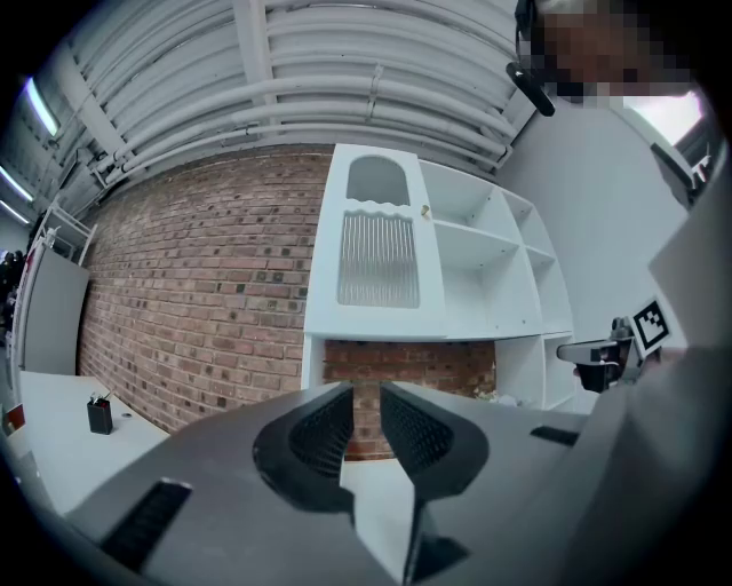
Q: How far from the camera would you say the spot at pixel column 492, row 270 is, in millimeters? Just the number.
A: 649
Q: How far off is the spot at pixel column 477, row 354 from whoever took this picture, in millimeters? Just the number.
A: 692
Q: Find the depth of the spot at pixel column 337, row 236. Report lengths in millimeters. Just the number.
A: 394
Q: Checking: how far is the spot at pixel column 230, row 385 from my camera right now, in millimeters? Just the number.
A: 537
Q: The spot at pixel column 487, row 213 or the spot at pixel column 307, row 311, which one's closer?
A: spot at pixel column 307, row 311
